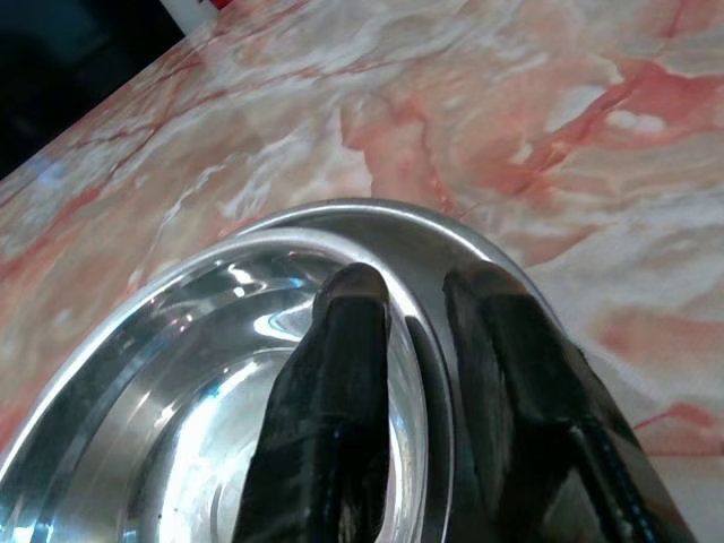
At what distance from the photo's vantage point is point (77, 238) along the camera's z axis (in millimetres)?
377

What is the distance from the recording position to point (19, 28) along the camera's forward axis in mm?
938

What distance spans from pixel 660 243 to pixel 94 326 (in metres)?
0.284

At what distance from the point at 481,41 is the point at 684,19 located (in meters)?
0.107

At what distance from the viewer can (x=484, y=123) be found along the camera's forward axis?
0.225m

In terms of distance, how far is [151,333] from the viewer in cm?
16.8

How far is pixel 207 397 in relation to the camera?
0.171 m

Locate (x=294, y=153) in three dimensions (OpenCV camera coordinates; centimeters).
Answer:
(-4.3, -7.4, 29.5)

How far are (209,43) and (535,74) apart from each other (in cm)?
53.4

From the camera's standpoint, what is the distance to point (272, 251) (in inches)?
6.09

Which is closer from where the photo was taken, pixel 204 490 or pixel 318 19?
pixel 204 490

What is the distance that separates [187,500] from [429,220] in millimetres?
126

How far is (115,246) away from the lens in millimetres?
330

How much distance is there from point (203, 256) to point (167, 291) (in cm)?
1.9

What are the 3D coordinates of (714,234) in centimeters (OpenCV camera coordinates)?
(10.8, -1.0, 13.9)

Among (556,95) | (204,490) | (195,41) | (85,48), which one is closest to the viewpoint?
(204,490)

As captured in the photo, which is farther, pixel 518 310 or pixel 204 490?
pixel 204 490

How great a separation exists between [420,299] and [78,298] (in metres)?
0.272

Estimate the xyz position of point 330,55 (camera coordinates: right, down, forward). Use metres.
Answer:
(-0.025, -0.177, 0.381)

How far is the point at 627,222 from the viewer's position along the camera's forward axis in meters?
0.156

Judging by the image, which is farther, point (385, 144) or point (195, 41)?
point (195, 41)

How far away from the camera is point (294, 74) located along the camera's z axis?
39.3 cm

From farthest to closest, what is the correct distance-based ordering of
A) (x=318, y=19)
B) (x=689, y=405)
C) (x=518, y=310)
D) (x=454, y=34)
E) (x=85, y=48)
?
1. (x=85, y=48)
2. (x=318, y=19)
3. (x=454, y=34)
4. (x=689, y=405)
5. (x=518, y=310)
